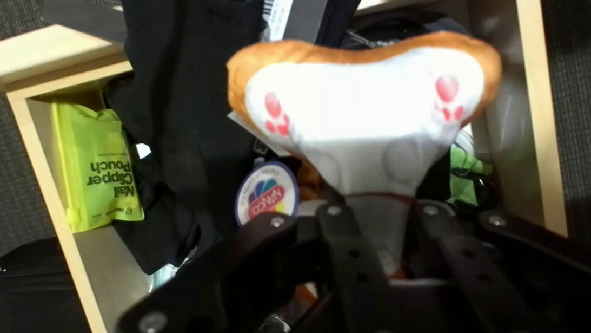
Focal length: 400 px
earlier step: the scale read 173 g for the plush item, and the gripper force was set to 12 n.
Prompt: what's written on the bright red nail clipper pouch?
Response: the pouch is actually yellow-green, and it says "nail clipper pouch".

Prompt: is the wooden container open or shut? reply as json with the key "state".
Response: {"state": "open"}

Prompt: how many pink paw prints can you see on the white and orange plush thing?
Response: there are two pink paw prints on it.

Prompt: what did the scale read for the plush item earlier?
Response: 173 g

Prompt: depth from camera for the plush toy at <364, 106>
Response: Approx. 13.1 centimetres.

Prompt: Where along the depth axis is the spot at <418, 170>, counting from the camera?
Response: Approx. 13.3 centimetres.

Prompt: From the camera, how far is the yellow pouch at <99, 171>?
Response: Approx. 29.3 centimetres.

